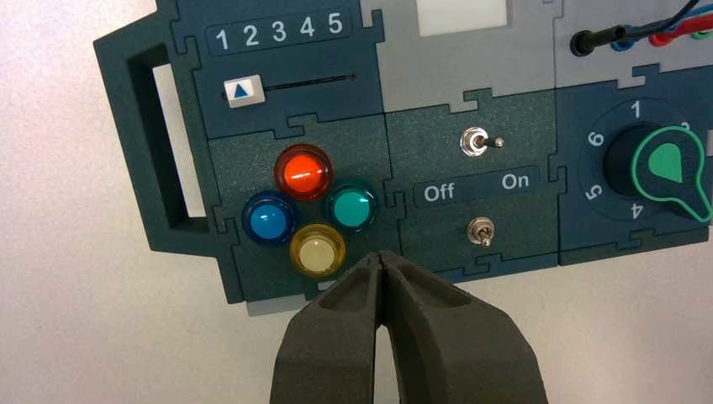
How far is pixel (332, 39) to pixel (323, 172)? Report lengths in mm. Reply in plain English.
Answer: roughly 71 millimeters
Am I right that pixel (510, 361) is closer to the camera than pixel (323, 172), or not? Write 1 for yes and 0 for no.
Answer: 1
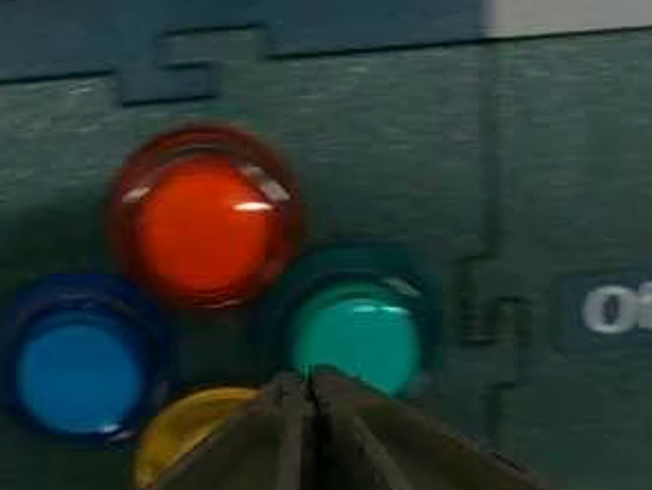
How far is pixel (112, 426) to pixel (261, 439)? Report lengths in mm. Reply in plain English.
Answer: roughly 60 millimeters
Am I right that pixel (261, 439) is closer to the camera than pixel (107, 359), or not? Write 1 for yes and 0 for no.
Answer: 1
